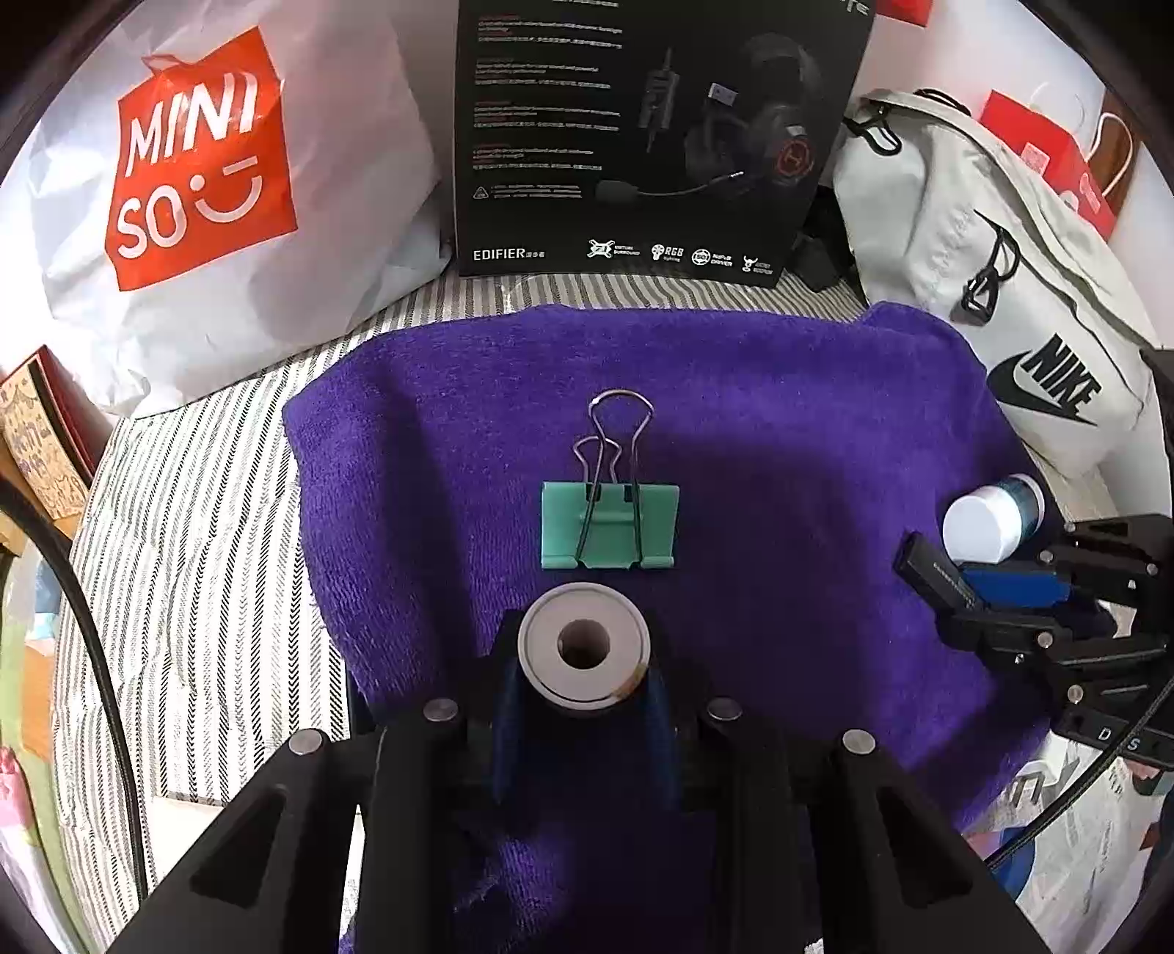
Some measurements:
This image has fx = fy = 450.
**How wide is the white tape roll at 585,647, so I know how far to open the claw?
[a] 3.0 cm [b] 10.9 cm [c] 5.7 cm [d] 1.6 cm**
a

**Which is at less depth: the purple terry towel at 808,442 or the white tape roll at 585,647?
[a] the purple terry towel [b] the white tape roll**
b

